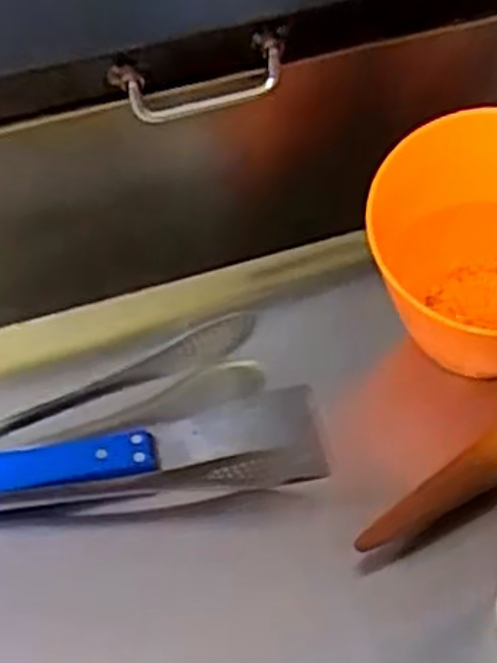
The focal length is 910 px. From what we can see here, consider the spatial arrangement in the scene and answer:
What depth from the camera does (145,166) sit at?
0.69m

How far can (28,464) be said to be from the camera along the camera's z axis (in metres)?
0.55

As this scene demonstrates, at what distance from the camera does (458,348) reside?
55.0 centimetres

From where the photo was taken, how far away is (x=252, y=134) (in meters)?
0.69

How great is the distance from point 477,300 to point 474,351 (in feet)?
0.21

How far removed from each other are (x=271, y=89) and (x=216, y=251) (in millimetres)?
141

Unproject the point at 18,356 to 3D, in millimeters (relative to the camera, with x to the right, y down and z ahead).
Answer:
(-172, 21, 709)

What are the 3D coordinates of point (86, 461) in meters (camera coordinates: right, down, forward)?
(-0.097, 0.079, 0.555)

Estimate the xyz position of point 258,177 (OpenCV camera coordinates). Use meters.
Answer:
(0.009, -0.116, 0.722)

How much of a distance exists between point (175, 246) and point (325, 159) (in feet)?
0.45

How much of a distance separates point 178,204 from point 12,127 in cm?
13.4

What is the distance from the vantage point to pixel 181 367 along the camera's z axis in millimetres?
594

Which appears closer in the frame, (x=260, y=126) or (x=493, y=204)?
(x=493, y=204)

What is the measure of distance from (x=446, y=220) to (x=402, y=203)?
35mm

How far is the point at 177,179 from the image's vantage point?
700 mm

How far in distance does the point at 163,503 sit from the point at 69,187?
253mm

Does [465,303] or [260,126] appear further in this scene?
[260,126]

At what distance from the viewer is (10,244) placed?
701 mm

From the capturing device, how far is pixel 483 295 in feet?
1.98

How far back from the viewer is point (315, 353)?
849 mm
